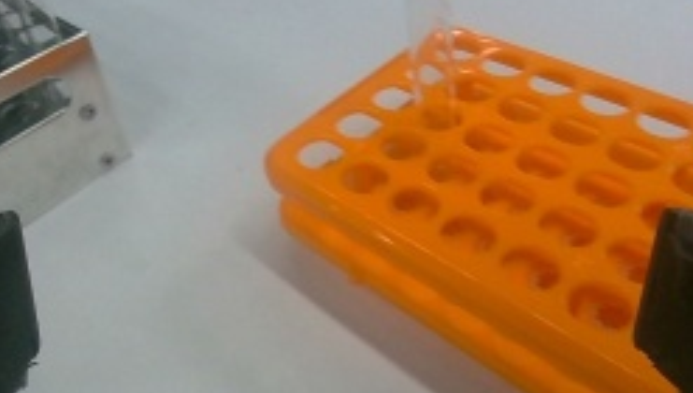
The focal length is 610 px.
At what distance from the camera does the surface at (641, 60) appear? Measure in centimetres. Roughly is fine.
35

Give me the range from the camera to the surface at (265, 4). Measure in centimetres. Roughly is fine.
43

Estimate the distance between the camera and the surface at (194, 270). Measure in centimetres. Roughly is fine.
26

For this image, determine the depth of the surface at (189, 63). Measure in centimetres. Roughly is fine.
38

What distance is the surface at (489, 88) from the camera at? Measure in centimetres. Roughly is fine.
26

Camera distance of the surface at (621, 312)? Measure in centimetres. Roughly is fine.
18

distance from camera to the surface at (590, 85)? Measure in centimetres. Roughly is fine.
26

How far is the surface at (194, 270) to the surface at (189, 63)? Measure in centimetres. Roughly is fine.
17

